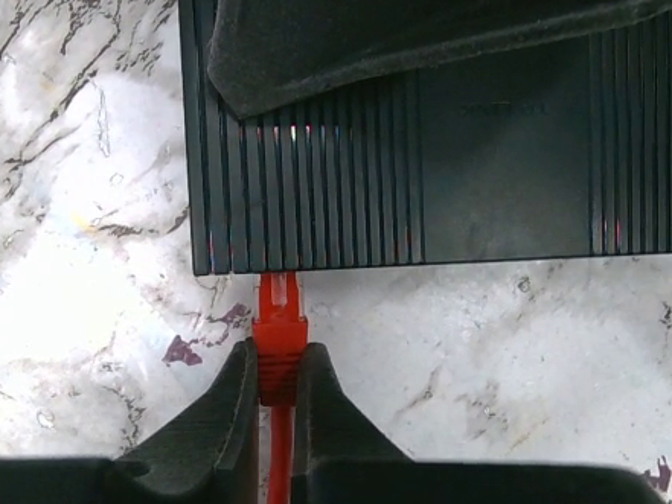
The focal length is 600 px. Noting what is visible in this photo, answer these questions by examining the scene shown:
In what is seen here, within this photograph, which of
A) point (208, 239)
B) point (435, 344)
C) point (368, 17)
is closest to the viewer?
point (368, 17)

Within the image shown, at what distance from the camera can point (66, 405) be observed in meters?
0.149

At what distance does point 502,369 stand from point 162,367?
90 mm

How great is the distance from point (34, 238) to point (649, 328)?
166 millimetres

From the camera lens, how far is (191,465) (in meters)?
0.074

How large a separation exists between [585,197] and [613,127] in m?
0.016

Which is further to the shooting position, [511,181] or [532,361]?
[532,361]

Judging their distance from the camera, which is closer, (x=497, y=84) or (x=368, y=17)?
(x=368, y=17)

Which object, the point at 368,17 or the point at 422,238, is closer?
the point at 368,17

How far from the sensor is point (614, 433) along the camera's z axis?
16.6 cm

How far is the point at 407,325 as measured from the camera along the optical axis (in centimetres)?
15.9

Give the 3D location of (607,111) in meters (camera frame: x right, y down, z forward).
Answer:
(0.058, -0.030, 0.131)

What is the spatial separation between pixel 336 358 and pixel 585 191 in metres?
0.072

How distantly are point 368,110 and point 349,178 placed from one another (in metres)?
0.015

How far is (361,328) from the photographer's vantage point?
0.517 feet

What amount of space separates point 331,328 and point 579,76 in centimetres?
8.2

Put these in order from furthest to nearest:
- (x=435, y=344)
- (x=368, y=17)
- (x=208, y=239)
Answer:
(x=435, y=344) → (x=208, y=239) → (x=368, y=17)

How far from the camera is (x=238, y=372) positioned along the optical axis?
0.392 ft

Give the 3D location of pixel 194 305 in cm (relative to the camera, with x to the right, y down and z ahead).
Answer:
(-3.7, 1.4, 15.2)

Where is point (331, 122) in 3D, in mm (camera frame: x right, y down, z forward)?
(-1, -27, 128)

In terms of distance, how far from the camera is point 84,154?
149mm

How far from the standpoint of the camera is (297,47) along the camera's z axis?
0.105 meters

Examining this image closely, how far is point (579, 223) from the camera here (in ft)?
0.435
